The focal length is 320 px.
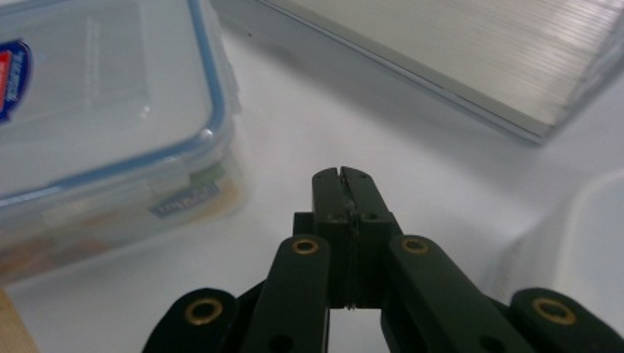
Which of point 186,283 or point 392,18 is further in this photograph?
point 392,18

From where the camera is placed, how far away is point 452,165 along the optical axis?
0.586ft

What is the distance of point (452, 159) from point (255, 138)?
0.380ft

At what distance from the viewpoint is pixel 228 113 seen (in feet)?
0.399

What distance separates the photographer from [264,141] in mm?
194

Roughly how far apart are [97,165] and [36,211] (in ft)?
0.083

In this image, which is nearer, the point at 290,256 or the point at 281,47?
the point at 290,256

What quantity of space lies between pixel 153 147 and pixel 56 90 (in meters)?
0.053

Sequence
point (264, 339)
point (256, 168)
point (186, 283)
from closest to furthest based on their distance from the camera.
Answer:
point (264, 339), point (186, 283), point (256, 168)

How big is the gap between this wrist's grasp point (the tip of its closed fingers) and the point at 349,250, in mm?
35

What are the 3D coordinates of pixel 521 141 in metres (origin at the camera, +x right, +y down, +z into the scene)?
(0.121, -0.020, 0.183)

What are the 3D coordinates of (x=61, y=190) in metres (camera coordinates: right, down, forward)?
(-0.085, 0.005, 0.108)

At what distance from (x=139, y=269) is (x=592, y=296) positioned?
21.4 cm

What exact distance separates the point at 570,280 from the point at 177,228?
193mm

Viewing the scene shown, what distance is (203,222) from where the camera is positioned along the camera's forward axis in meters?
0.171

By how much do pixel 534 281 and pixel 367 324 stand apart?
8.0cm

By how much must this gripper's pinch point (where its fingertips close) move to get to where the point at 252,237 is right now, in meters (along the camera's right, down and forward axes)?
(-0.039, 0.025, 0.054)

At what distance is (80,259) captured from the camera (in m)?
0.162

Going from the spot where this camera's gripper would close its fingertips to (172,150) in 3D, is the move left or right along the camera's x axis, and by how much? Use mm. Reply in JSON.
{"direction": "left", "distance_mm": 58}

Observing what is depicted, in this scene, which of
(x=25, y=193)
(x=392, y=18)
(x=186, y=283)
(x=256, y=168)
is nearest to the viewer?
(x=25, y=193)

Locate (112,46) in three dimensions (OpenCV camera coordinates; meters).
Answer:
(-0.086, -0.056, 0.137)

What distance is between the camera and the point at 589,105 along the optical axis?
19.2 centimetres

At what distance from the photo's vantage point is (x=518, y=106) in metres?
0.176

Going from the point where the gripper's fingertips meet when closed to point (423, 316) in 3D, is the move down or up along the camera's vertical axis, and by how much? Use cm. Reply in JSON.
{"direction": "down", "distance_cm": 1.8}

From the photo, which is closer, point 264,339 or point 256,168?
point 264,339

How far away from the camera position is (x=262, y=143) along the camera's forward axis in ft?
0.636

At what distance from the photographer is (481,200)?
0.550ft
